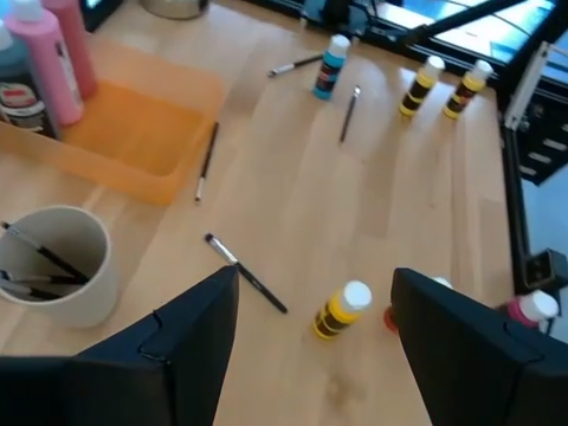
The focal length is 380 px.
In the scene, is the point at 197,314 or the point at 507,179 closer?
the point at 197,314

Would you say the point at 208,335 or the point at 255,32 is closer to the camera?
the point at 208,335

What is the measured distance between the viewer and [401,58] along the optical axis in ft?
2.476

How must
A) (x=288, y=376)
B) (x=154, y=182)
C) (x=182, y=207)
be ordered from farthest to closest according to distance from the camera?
(x=182, y=207) > (x=154, y=182) > (x=288, y=376)

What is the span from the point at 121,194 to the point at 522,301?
1.567 feet

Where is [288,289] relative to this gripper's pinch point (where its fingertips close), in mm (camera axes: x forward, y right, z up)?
(343, -4, -70)

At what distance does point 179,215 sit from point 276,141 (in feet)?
0.619

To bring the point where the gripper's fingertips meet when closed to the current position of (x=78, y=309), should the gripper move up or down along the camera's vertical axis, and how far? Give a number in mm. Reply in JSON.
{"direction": "down", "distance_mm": 59}

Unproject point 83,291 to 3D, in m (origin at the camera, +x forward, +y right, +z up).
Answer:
(0.284, -0.151, -0.059)

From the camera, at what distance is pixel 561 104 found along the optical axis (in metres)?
0.759

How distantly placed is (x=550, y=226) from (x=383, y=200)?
1.648 metres

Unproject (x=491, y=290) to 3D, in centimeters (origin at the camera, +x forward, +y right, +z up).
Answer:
(51.3, 27.9, -10.4)

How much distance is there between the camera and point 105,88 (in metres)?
0.555

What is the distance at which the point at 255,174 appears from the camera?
530 millimetres

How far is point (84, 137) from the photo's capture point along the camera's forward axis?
502mm

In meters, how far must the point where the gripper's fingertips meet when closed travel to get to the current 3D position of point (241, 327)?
0.329

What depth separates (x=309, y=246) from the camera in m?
0.488

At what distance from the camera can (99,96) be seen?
0.544 metres

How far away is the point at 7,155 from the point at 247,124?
31.4 centimetres

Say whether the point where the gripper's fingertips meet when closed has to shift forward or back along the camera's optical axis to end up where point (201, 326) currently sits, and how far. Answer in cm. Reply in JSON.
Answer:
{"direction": "back", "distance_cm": 3.8}

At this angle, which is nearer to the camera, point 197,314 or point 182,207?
point 197,314

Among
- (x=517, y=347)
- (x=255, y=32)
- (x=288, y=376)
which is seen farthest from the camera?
(x=255, y=32)

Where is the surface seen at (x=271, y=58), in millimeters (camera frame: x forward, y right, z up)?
(671, -22, 270)

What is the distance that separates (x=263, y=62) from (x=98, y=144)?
31.3 cm

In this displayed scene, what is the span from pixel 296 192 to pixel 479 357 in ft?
1.527

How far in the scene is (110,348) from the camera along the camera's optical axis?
0.198 feet

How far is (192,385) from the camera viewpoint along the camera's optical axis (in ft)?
0.223
